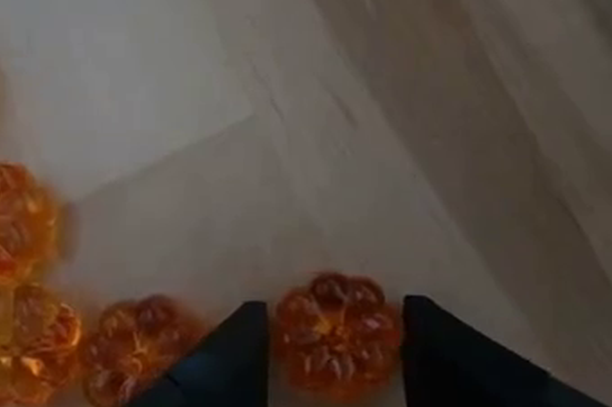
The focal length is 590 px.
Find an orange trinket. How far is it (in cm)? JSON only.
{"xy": [335, 337], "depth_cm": 10.3}
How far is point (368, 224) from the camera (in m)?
0.11
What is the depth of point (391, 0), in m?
0.12
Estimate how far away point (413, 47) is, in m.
0.12
